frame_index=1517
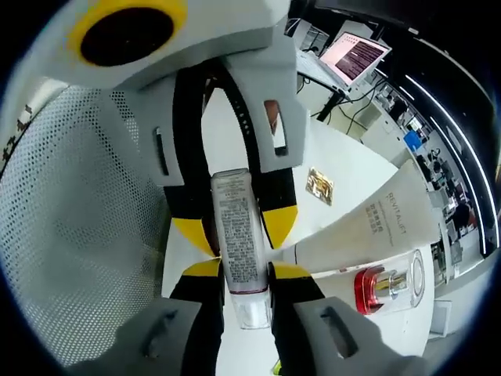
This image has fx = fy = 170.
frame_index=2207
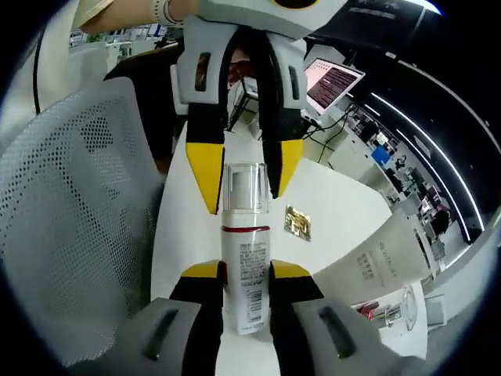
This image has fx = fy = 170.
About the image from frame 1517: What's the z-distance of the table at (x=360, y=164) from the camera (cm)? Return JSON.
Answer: {"result_cm": 43.1}
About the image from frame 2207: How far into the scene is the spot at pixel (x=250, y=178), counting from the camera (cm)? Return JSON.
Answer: {"result_cm": 10.1}
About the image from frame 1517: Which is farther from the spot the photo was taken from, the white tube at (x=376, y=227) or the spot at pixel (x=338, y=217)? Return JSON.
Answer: {"result": "spot at pixel (x=338, y=217)"}
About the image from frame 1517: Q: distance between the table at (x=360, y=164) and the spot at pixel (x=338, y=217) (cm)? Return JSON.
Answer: {"result_cm": 26.9}
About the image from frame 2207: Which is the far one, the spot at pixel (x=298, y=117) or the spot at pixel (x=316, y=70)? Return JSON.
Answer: {"result": "spot at pixel (x=316, y=70)"}
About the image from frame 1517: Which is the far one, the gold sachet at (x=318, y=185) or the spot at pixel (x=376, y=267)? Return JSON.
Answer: {"result": "gold sachet at (x=318, y=185)"}
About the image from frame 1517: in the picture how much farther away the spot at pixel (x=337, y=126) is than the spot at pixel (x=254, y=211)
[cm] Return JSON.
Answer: {"result_cm": 216.7}
